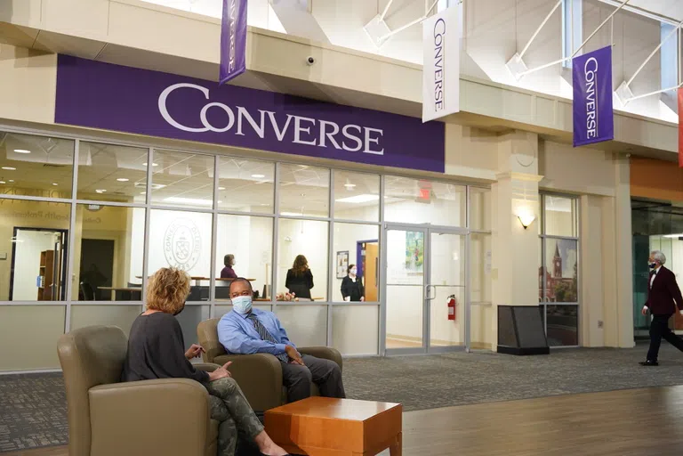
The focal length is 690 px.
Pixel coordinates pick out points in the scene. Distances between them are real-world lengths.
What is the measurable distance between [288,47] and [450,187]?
4192 millimetres

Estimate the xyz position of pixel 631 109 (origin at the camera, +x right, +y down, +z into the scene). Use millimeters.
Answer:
(5967, -2422, 14125)

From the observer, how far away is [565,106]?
11.8 m

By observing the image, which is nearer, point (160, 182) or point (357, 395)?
point (357, 395)

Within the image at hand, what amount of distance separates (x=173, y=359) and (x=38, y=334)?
535 cm

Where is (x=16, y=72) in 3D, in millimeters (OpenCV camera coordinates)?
(-3676, -1755, 7773)

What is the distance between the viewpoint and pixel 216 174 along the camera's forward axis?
31.2 feet

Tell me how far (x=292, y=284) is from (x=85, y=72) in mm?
3995

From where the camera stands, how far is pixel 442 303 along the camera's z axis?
11.5 metres

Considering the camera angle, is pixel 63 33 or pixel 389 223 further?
pixel 389 223

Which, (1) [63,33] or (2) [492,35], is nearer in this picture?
(1) [63,33]

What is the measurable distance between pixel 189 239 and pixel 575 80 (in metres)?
6.48

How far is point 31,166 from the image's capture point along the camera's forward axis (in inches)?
322

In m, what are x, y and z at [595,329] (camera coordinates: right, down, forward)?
(4.89, 1.95, 13.25)

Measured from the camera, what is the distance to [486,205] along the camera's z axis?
1224 cm

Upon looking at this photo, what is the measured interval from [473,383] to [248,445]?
4.24 metres

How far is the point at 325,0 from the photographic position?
1033 centimetres

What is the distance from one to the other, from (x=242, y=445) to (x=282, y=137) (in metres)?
5.98

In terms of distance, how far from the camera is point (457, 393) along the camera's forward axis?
23.3 ft

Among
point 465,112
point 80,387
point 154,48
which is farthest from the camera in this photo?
point 465,112

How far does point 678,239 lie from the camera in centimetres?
1538

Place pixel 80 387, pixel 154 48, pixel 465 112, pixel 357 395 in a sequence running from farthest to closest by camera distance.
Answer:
pixel 465 112 → pixel 154 48 → pixel 357 395 → pixel 80 387

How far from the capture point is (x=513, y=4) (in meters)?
12.3
